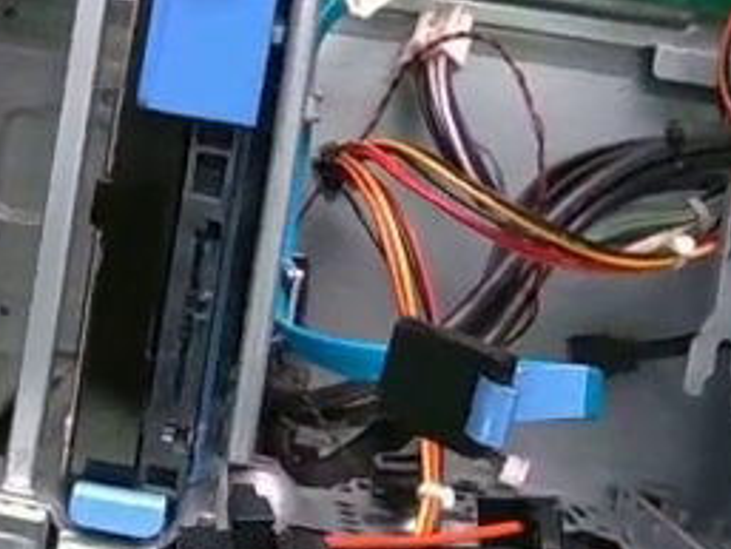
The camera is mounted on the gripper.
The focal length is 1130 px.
Tell me how far into the scene point (672, 547) sits, measured from the camera. In centimetres, please.
Answer: 30.9 cm.
Is point (416, 155) further away from the camera than point (7, 228)? True or false?
Answer: False.
how far point (672, 547) from point (251, 416)
In centimetres, please.
Answer: 14.6 cm.
Depth to point (32, 396), please. In centimetres, please.
Answer: 19.7 cm.
Compute the depth of point (248, 146) in camera coordinates. In centimetres, please.
Answer: 20.1 cm.
Tell me which of point (4, 64) and point (251, 416) is more distant from the lens.
Answer: Point (4, 64).
How far apart are point (416, 155) and point (32, 396) in real space, point to point, in centimetres?
Answer: 12.6 cm.
